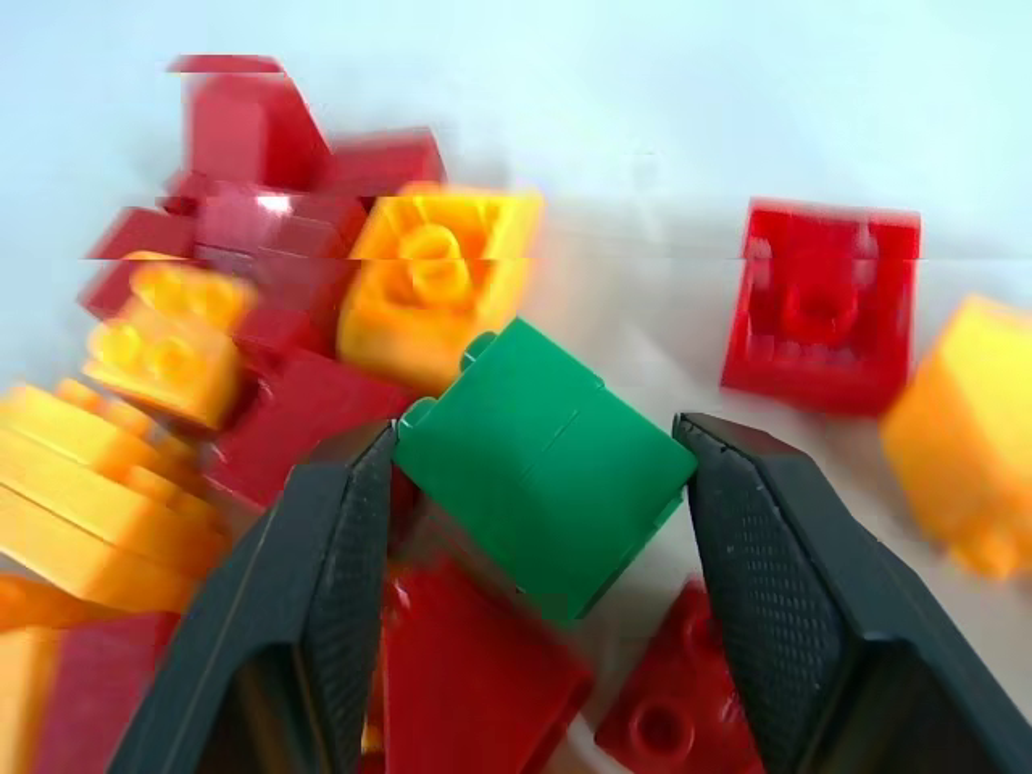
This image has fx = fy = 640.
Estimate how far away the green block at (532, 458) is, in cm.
10.0
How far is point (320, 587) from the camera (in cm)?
6.4
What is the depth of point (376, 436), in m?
0.096
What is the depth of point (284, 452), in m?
0.114
